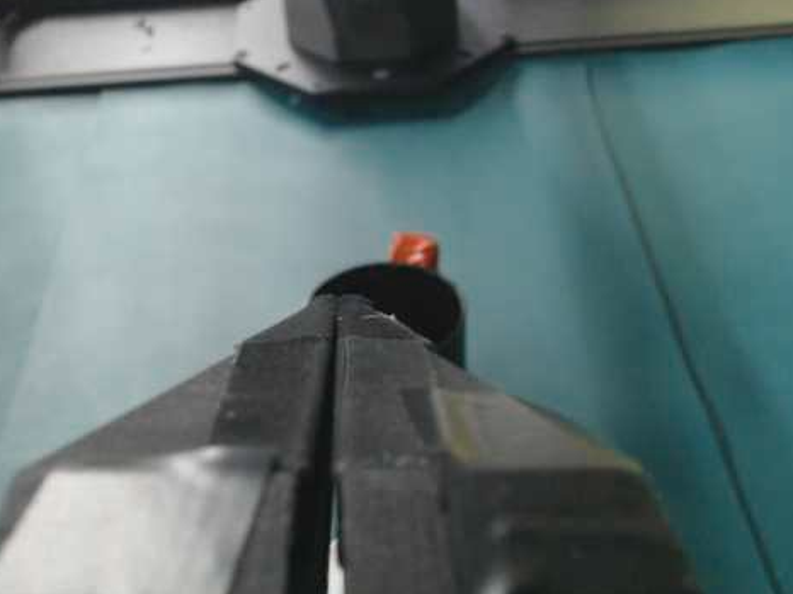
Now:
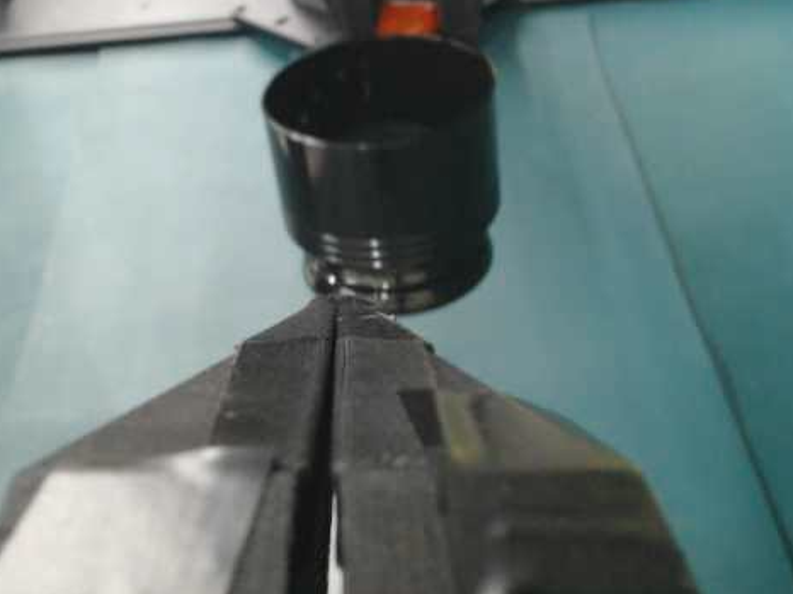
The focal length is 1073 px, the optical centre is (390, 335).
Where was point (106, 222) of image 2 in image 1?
[104, 262]
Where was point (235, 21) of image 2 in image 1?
[236, 66]
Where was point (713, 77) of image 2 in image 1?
[710, 130]
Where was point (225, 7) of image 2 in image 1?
[226, 52]
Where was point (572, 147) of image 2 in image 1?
[570, 196]
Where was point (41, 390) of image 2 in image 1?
[36, 430]
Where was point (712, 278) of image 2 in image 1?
[709, 328]
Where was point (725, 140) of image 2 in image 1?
[722, 192]
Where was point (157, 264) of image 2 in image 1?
[154, 305]
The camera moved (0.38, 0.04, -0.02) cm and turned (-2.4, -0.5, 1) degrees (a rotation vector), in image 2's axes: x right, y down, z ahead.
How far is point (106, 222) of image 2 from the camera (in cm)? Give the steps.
In image 1: (104, 262)
Lens distortion: small
Corrected for the turn = (104, 262) rotated by (2.4, 0.5, -1) degrees = (111, 222)
Disparity in x = 111 - 106 = 5 px, too small to triangulate
Depth ~ 63.5 cm
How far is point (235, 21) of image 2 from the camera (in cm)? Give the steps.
In image 1: (236, 66)
Lens distortion: small
Corrected for the turn = (236, 66) rotated by (2.4, 0.5, -1) degrees = (239, 21)
Disparity in x = 239 - 235 = 4 px, too small to triangulate
Depth ~ 81.7 cm
